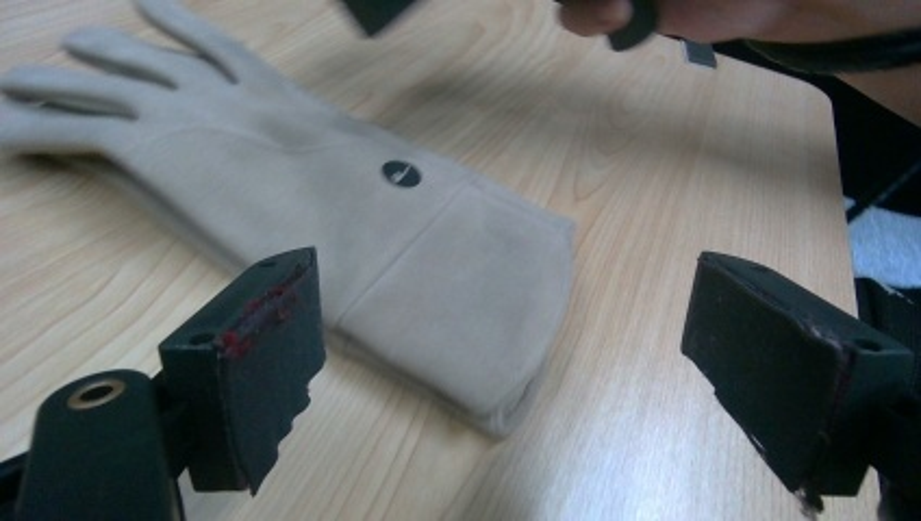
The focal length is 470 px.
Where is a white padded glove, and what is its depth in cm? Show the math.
Location: (446, 257)
Edge pixels: (94, 74), (552, 340)
Size in the image = √((552 − 94)² + (340 − 74)²) = 530 px
Real size ≈ 19.8 cm
Distance = focal length × real size ÷ size in the image = 470 × 19.8 ÷ 530 = 17.6 cm
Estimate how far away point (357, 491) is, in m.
0.129
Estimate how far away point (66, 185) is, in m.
0.190
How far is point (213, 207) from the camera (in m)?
0.161
